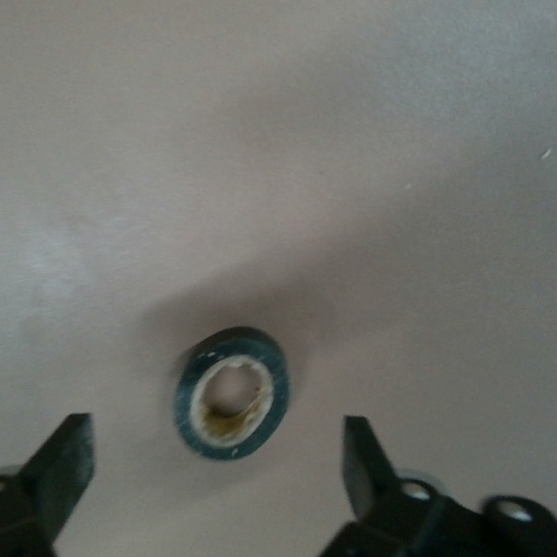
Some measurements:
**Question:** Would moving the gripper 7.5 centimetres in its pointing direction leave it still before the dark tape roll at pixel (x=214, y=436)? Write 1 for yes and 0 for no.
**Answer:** 0

